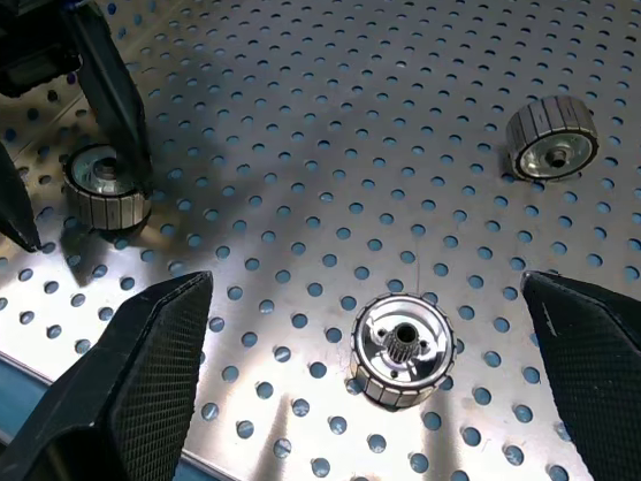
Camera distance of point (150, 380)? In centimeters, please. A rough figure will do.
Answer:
approximately 7 centimeters
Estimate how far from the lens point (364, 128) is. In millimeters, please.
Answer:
approximately 246 millimeters
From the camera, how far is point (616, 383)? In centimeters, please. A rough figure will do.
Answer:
approximately 7 centimeters
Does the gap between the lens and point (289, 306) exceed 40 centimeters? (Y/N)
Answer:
N
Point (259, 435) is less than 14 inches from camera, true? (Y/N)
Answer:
Y
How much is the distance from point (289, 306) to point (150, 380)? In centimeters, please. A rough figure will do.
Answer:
approximately 13 centimeters
